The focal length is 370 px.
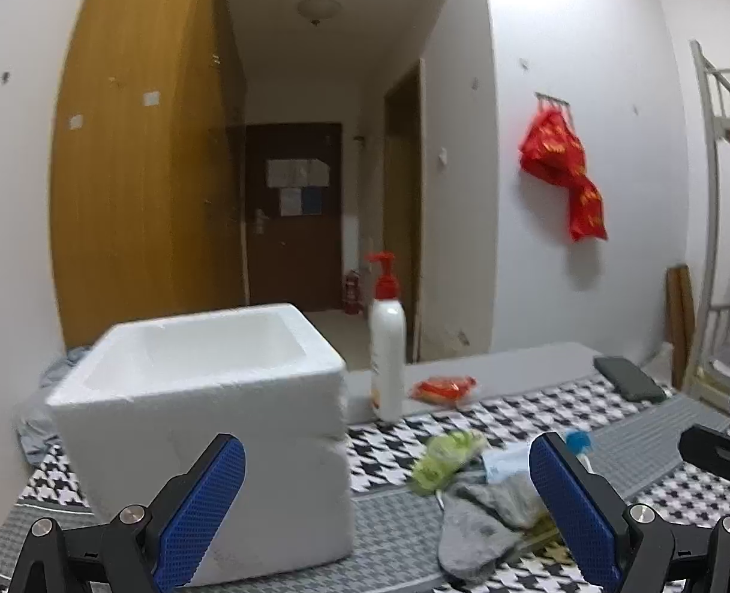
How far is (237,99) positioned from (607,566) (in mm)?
3549

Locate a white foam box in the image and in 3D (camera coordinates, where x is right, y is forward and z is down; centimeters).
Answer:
(204, 424), at (-8.5, 17.2, 6.5)

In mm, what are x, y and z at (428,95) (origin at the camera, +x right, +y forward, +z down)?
(359, 1955, -1211)

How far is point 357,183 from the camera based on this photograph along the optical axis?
384.2 cm

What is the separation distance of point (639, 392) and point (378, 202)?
2.792 m

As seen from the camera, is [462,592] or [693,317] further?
[693,317]

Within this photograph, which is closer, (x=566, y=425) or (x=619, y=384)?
(x=566, y=425)

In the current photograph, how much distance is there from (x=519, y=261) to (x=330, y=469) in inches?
56.59

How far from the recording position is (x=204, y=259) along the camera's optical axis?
71.81 inches

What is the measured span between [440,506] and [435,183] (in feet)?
6.252

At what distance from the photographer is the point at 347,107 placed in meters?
3.658

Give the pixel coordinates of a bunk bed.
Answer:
(711, 214)

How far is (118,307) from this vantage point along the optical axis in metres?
1.235

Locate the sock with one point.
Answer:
[480, 526]

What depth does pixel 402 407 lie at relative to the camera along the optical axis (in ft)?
1.408

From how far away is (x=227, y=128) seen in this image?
8.090 ft

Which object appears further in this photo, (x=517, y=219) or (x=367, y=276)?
(x=367, y=276)

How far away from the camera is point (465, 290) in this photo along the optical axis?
5.634 feet

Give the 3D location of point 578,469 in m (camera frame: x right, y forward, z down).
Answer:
(0.057, 0.078, 0.045)

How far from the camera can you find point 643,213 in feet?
5.189
